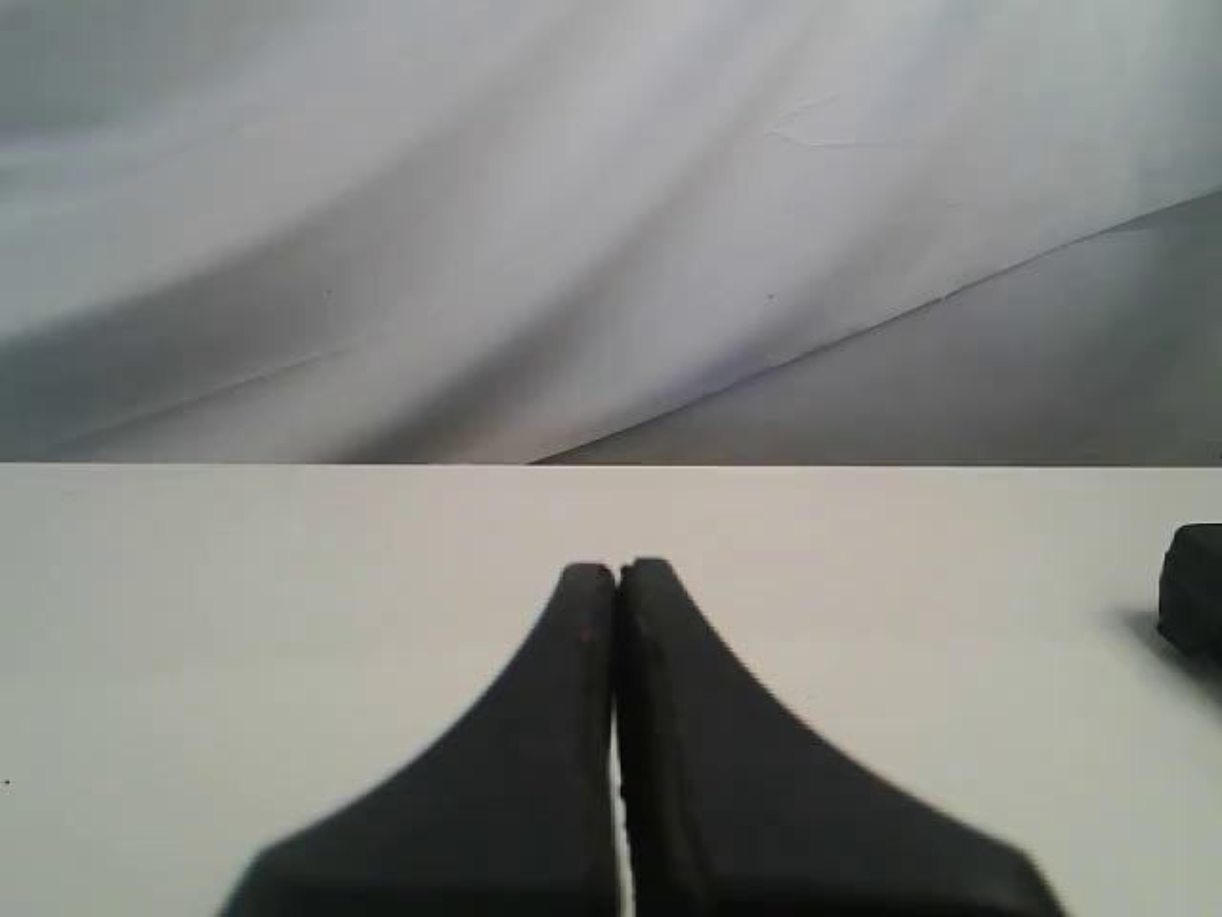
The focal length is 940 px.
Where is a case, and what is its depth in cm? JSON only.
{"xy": [1192, 589], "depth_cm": 45.6}
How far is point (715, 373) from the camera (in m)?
0.964
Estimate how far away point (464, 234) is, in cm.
90.2
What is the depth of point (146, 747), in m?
0.432
